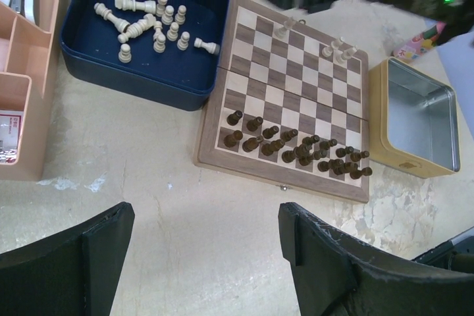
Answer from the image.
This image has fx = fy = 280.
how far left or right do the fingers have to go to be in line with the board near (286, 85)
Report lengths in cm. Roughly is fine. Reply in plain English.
Should be 11 centimetres to the right.

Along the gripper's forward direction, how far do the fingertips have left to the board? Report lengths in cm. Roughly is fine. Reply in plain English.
I'd say 30 centimetres.

